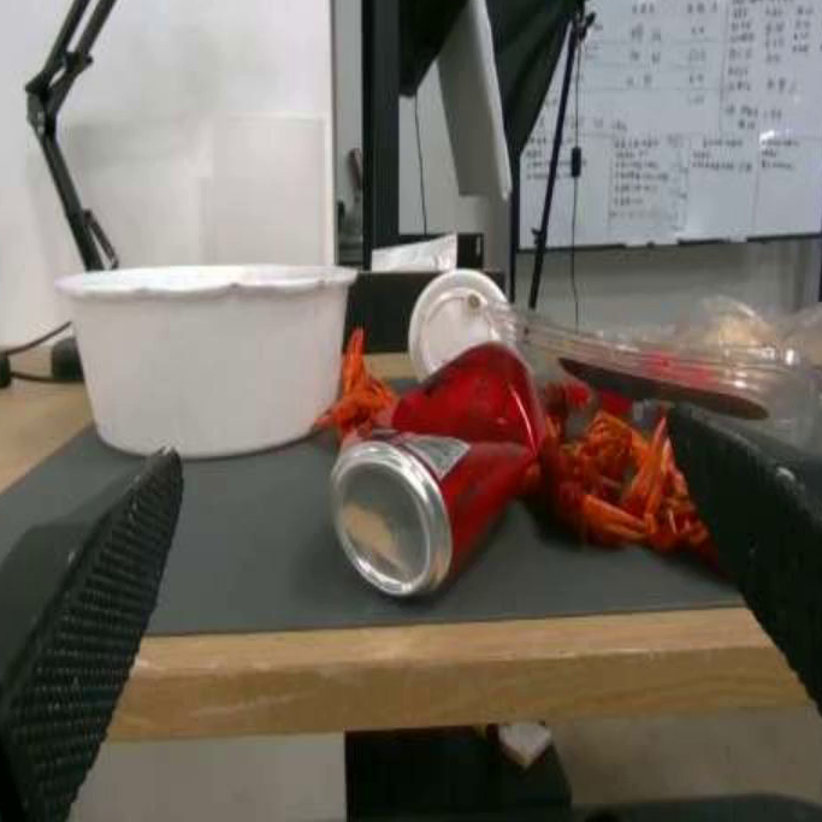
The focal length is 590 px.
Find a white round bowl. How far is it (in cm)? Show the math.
Location: (210, 360)
Opposite edges: (83, 363), (340, 359)
Apparent size = sqrt((340 - 83)^2 + (363 - 359)^2) = 257 px
Physical size ≈ 18.1 cm
Distance from the camera = focal length * physical size / apparent size = 590 * 18.1 / 257 = 41.6 cm
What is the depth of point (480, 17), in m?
1.227
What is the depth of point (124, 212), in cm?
82.1
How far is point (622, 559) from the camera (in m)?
0.274
